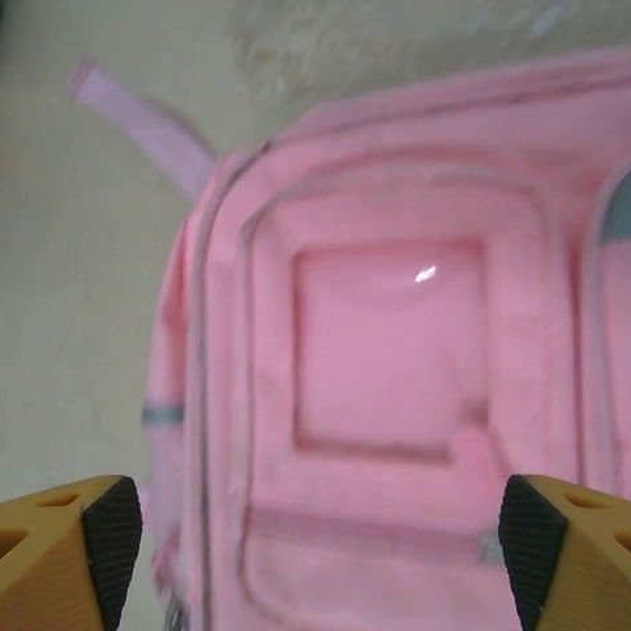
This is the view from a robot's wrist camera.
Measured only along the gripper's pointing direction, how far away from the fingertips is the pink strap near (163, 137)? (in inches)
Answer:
10.3 inches.
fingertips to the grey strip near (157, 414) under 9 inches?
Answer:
Yep.
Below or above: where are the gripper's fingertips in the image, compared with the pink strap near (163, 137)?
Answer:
Below.
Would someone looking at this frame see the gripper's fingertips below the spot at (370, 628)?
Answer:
Nope.
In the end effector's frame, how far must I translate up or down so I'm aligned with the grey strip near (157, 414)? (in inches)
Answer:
2.9 inches down.
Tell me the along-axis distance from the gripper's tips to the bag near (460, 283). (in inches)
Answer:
3.5 inches.
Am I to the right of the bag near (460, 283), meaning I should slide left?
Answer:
Nope.
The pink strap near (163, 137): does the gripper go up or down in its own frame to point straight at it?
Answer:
Up.
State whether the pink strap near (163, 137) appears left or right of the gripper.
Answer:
Left.
